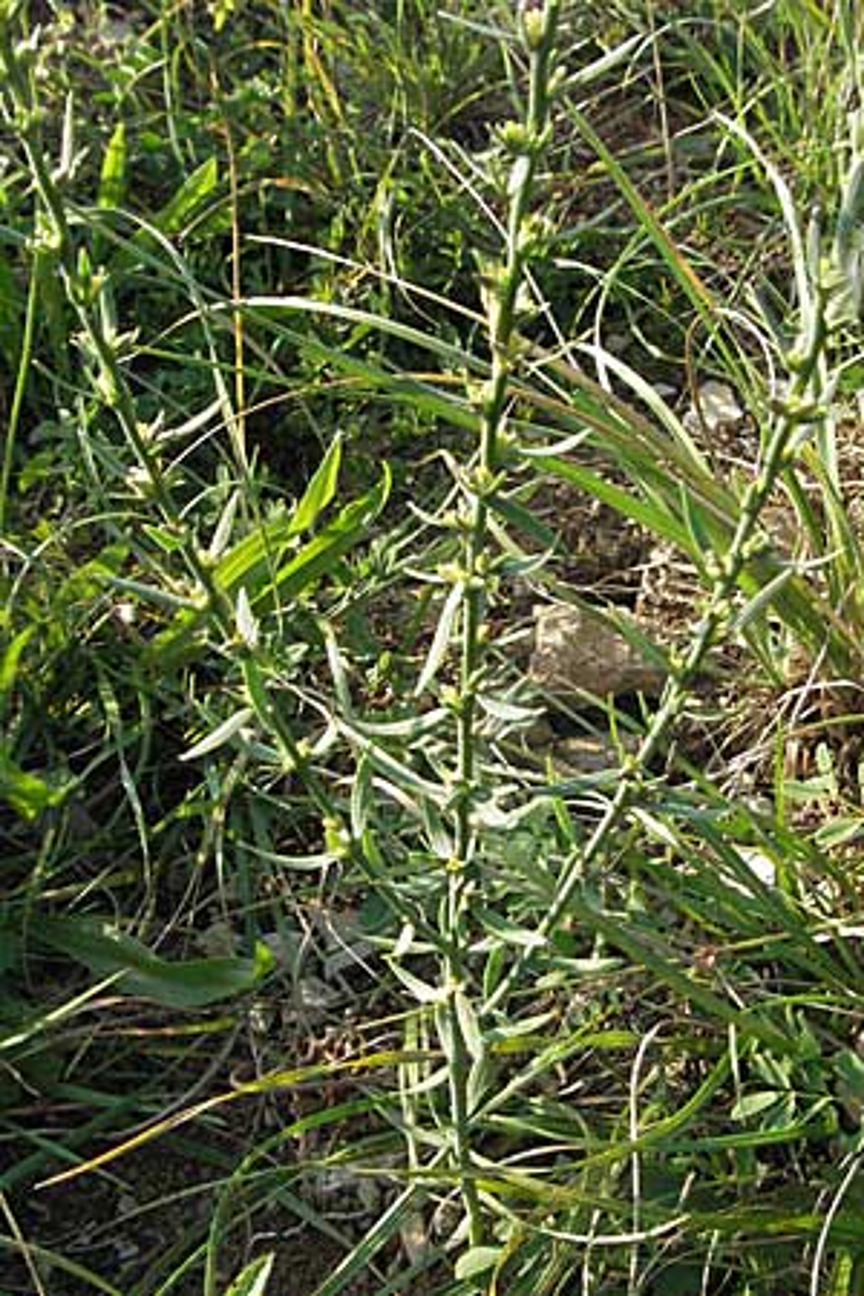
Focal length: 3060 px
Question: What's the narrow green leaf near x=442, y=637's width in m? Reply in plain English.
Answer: Probably around 0.006 meters.

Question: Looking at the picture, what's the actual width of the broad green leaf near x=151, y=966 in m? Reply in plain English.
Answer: 0.017 meters or so.

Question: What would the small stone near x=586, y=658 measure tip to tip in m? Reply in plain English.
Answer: 0.056 meters, roughly.

